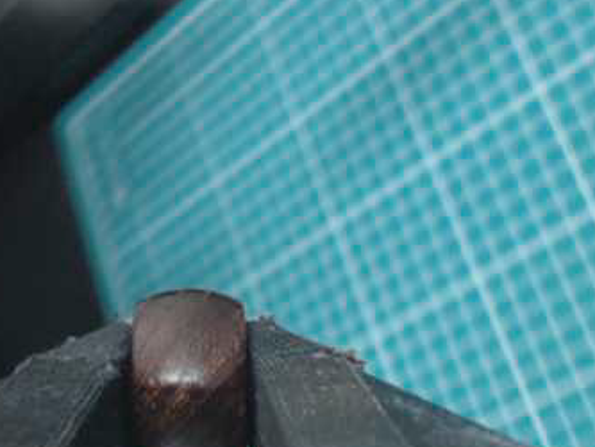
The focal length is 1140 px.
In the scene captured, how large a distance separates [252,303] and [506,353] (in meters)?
0.123

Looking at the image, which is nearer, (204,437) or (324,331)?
(204,437)

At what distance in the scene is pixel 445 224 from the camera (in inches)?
17.32

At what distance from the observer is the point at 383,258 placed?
456 mm

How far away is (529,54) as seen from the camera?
0.428 m

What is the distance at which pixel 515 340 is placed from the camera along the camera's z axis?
0.415 metres

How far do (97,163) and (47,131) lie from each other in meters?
0.046

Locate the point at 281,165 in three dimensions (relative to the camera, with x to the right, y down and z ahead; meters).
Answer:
(-0.007, -0.025, 0.495)

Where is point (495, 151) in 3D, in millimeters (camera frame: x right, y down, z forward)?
(73, -27, 431)

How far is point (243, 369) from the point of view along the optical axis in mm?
141

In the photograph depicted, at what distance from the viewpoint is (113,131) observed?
22.22 inches

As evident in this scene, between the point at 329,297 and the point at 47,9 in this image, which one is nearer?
the point at 329,297

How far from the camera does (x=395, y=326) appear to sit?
448mm

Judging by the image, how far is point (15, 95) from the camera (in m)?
0.587

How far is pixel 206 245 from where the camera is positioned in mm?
515

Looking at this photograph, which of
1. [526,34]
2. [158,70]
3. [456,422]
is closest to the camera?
[456,422]

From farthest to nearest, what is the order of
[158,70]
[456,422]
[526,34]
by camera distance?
[158,70], [526,34], [456,422]

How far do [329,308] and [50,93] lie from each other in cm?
21.0

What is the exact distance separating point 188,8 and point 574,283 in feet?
0.777

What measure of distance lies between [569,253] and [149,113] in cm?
22.9

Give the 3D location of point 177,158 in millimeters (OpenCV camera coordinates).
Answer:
(-56, -31, 533)

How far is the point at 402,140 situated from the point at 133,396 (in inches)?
13.00

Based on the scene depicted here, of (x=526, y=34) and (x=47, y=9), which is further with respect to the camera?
(x=47, y=9)
